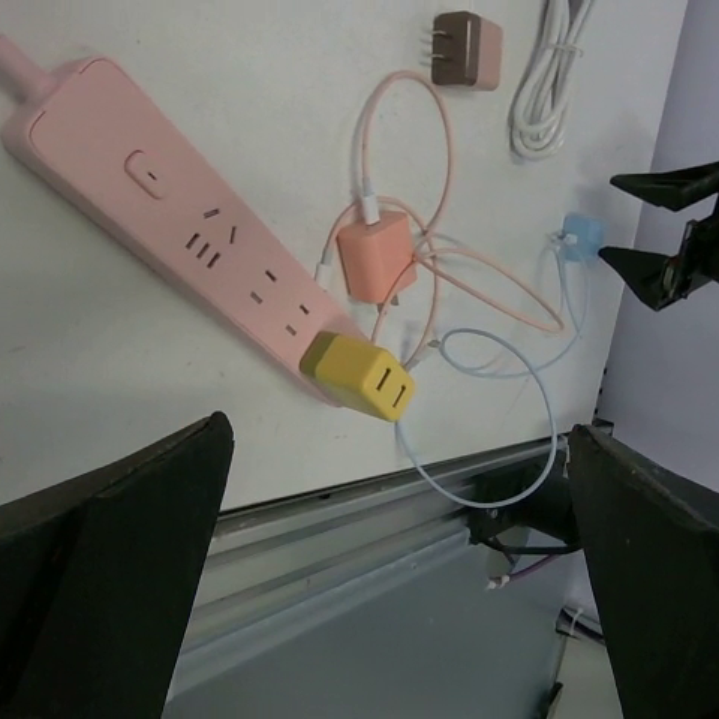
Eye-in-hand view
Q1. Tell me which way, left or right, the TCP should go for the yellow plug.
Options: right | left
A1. left

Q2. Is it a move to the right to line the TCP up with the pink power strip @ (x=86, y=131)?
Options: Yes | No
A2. No

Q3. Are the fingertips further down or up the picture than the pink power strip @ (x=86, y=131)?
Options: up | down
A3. down

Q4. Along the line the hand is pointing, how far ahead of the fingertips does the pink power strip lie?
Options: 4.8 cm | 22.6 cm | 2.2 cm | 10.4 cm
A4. 10.4 cm

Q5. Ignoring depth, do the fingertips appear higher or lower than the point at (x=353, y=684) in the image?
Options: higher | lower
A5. higher

